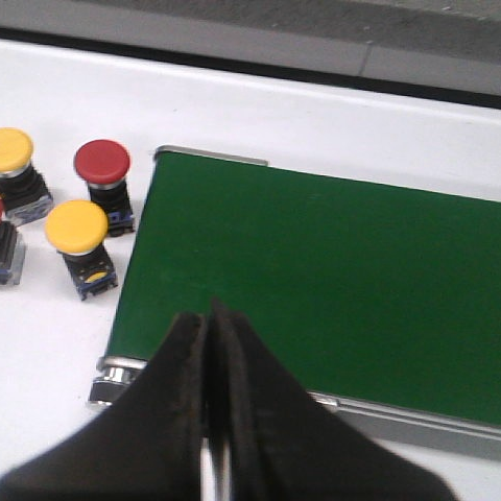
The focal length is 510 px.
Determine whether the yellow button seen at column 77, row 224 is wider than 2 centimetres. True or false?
true
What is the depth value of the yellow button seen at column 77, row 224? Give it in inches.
12.4 inches
